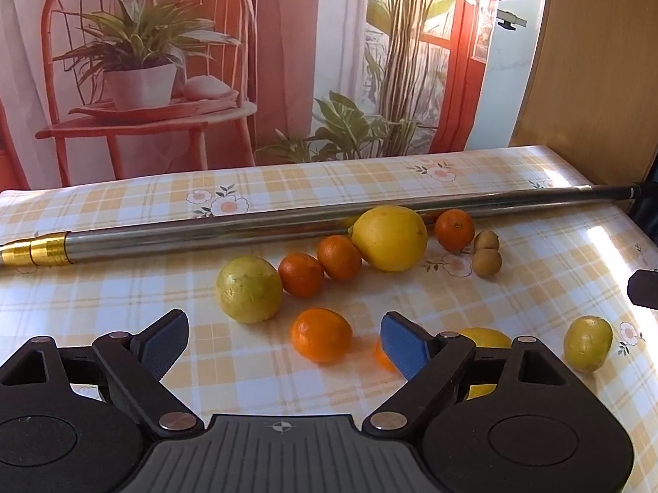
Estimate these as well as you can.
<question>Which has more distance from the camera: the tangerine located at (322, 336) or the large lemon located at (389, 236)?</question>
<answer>large lemon</answer>
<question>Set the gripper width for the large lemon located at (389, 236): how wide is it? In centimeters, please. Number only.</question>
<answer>5.6</answer>
